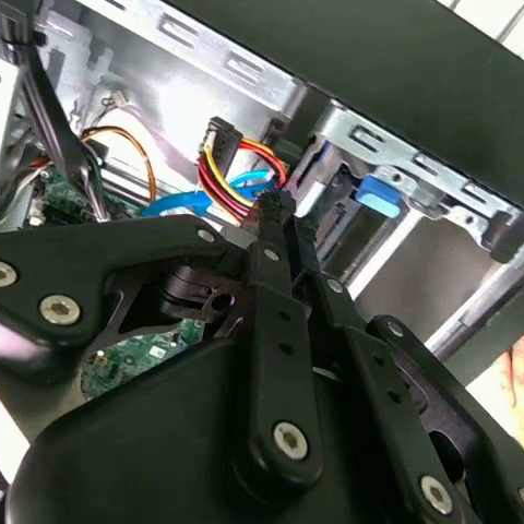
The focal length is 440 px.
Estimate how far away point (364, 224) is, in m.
0.178
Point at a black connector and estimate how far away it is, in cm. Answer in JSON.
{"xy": [223, 139], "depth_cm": 18.5}
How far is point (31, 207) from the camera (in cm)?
33.0
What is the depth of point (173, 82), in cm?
29.7
